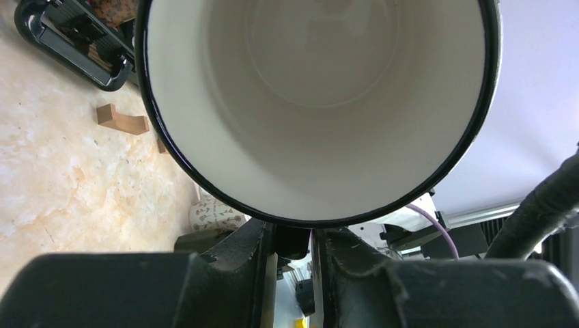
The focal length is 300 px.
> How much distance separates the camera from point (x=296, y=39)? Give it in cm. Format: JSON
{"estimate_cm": 12.0}
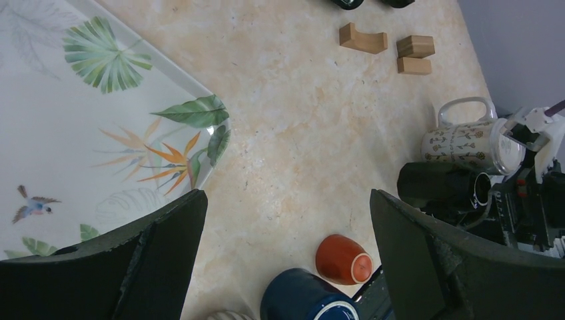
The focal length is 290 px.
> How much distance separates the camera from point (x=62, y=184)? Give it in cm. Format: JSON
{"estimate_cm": 25.2}
